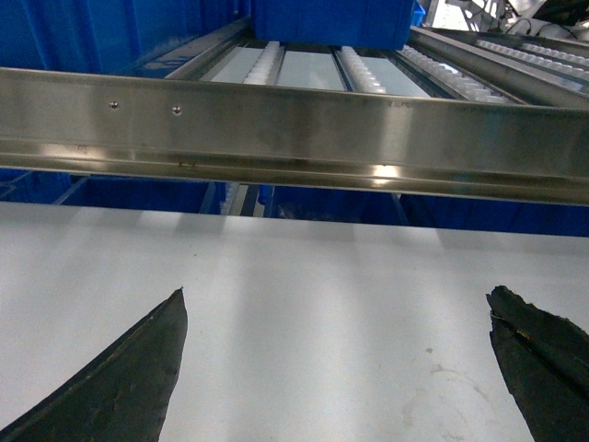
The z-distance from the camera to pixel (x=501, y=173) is 381mm.
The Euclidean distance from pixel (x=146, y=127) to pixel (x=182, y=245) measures 137mm.
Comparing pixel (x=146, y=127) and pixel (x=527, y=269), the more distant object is pixel (x=527, y=269).
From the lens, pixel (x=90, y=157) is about 383mm away.
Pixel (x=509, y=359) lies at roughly 93mm from the camera.
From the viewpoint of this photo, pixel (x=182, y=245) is 424mm away.
